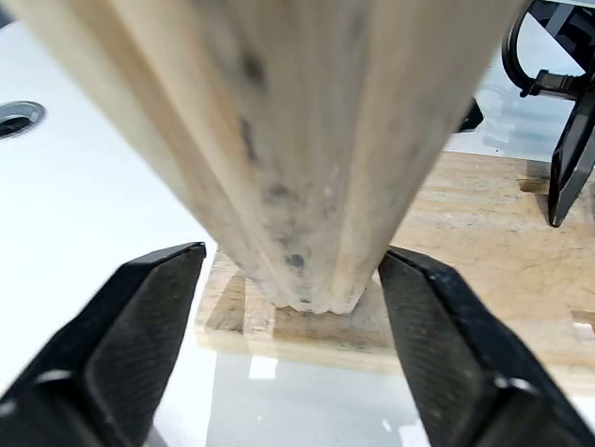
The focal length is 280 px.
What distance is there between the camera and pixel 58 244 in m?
0.166

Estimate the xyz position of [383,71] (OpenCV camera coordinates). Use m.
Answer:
(0.009, -0.016, 0.031)

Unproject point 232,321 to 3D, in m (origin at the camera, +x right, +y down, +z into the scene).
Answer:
(-0.028, 0.043, 0.122)

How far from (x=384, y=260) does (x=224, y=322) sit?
7.5cm

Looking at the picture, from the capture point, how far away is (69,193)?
190 mm

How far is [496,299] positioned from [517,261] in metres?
0.029

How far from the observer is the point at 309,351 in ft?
0.394

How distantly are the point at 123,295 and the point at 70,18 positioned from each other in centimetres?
5.0

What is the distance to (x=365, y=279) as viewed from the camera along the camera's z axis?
8.7cm

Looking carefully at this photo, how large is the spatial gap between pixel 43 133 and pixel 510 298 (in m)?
0.329

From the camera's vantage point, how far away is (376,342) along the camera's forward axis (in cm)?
11.6

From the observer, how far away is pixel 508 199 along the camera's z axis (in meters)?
0.169

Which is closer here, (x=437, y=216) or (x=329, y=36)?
(x=329, y=36)

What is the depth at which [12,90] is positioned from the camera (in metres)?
0.259

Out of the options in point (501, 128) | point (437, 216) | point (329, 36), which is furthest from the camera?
point (501, 128)

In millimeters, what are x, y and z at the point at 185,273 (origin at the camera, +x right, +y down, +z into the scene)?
(-34, 15, 86)

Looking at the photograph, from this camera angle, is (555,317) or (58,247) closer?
(555,317)

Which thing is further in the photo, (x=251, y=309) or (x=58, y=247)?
(x=58, y=247)

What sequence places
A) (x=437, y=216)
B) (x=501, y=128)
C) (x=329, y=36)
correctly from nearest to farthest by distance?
(x=329, y=36), (x=437, y=216), (x=501, y=128)

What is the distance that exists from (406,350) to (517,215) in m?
0.135

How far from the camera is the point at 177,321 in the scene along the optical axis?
0.079 m

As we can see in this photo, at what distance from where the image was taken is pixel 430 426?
2.44 inches
